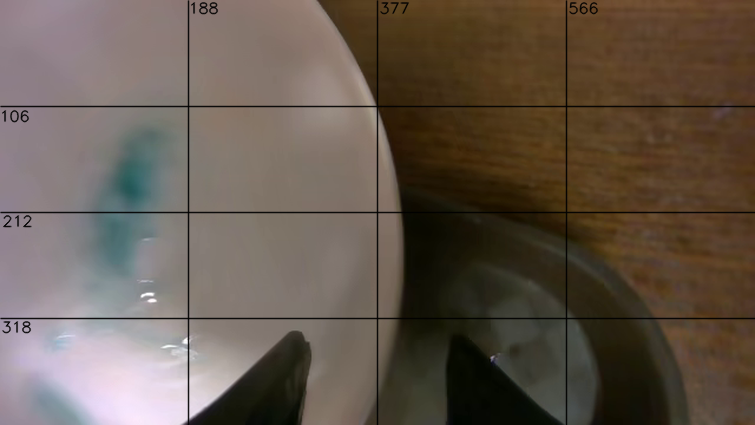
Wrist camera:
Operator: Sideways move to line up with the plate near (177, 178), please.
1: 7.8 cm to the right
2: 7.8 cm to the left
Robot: 2
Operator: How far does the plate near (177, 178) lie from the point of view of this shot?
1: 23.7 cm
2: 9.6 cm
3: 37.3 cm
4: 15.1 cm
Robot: 4
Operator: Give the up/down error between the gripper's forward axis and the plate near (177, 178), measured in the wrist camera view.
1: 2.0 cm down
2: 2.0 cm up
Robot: 2
